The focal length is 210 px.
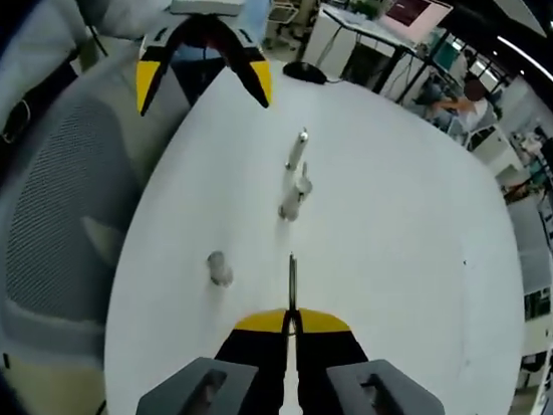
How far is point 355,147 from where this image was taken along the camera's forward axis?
0.368 m

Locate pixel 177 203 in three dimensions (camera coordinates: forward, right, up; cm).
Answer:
(24.9, -12.6, 0.6)

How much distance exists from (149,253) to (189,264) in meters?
0.053

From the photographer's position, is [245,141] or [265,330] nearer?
[265,330]

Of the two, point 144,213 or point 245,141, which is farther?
point 245,141

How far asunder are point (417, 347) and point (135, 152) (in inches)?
19.74

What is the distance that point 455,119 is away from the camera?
1.301 m

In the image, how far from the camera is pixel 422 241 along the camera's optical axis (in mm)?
302

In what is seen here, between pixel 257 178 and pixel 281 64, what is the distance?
0.386 metres

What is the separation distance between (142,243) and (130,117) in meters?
0.173

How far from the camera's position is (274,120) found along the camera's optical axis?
35.4 cm

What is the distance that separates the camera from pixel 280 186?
0.291 m

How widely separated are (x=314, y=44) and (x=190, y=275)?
2082mm

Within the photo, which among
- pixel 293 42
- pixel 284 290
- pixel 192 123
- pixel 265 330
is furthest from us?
pixel 293 42

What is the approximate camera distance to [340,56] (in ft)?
4.923

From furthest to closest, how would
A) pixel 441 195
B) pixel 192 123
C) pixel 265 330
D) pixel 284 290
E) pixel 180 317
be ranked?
pixel 441 195
pixel 192 123
pixel 284 290
pixel 180 317
pixel 265 330

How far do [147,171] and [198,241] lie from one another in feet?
0.482

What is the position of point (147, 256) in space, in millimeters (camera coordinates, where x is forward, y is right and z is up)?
(210, -152, -55)

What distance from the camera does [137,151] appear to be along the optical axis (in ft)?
0.822

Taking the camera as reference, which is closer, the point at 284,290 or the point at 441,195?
the point at 284,290

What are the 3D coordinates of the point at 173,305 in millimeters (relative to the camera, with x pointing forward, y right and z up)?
(193, -114, -105)

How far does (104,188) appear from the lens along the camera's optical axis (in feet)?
0.676

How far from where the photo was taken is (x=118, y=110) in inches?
7.95
